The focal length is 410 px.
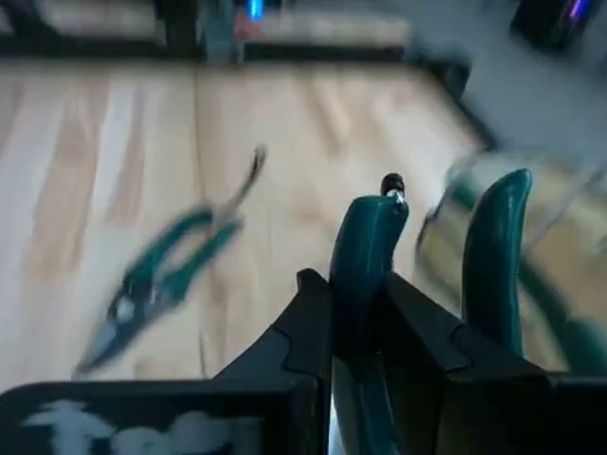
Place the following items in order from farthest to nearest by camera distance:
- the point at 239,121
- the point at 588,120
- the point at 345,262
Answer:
the point at 588,120, the point at 239,121, the point at 345,262

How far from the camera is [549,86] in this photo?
8.869 feet

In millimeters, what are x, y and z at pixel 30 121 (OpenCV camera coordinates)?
(-290, -112, 446)

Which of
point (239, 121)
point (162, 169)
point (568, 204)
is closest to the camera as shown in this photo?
point (568, 204)

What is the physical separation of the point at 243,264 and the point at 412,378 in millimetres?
289

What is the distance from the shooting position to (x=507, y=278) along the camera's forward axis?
0.104 meters

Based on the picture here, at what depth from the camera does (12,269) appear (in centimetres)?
32.5

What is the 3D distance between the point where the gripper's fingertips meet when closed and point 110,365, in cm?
24.0

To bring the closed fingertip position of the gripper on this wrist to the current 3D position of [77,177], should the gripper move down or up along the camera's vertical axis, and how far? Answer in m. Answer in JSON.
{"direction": "up", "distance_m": 0.066}

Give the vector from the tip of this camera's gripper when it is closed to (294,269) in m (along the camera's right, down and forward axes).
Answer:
(-0.023, 0.019, 0.248)

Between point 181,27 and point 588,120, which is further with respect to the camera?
point 588,120

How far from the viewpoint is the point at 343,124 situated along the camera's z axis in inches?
20.42

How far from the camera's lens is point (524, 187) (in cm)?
10.5

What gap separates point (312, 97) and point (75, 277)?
1.192ft

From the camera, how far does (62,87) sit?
49.6 cm

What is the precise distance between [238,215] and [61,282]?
6.00 inches

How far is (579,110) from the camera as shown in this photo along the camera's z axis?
254.0 cm

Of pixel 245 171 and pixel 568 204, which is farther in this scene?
pixel 245 171

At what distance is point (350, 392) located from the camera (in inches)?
3.71

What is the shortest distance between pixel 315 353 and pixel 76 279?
0.315 metres

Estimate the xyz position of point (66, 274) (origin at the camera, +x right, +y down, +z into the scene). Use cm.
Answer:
(-18.5, 3.7, 32.8)

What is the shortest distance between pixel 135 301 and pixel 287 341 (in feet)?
0.886

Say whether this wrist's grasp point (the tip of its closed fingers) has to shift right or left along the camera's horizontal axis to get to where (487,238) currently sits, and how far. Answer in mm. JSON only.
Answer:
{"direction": "right", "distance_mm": 33}

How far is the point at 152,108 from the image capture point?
1.607 ft

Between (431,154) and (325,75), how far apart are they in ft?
0.683

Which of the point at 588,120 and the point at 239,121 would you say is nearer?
the point at 239,121

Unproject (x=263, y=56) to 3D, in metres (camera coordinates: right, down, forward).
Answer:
(-0.056, -0.244, 0.586)
